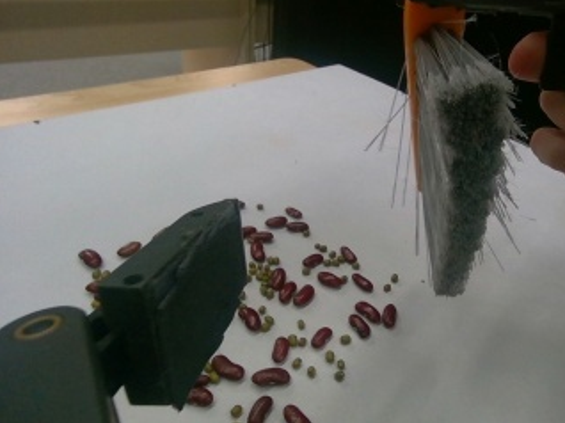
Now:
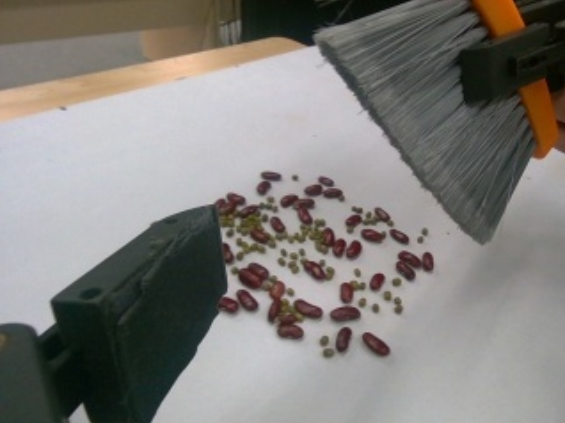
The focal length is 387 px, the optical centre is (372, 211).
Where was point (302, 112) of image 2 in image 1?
[290, 136]
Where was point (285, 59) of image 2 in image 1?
[286, 80]
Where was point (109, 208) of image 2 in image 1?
[43, 231]
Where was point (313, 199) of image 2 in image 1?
[273, 233]
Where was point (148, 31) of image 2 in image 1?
[184, 50]
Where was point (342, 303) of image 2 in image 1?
[272, 362]
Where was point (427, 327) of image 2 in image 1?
[369, 402]
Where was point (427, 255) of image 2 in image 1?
[390, 307]
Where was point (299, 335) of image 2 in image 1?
[207, 401]
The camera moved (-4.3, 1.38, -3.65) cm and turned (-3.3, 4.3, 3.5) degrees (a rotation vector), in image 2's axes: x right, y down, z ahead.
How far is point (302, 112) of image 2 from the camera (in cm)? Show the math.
Same point in image 1: (290, 136)
Lens distortion: small
Without the rotation = (290, 136) rotated by (3.3, -4.3, -3.5) degrees = (253, 117)
Disparity in x = 253 - 302 = -49 px
Pixels from centre = 253 - 372 = -119 px
Depth = (focal length × move right - pixels from centre × move ahead) / disparity = (387 × (-4.3) - (-119) × (-3.65)) / (-49) = (-1664.1 - 434.35) / (-49) = -2098.45 / (-49) = 42.8 cm
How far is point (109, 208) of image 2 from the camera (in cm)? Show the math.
Same point in image 1: (43, 231)
Lens distortion: small
Without the rotation = (43, 231) rotated by (3.3, -4.3, -3.5) degrees = (-8, 232)
Disparity in x = -8 - 109 = -117 px
Pixels from centre = -8 - 372 = -380 px
Depth = (focal length × move right - pixels from centre × move ahead) / disparity = (387 × (-4.3) - (-380) × (-3.65)) / (-117) = (-1664.1 - 1387) / (-117) = -3051.1 / (-117) = 26.1 cm
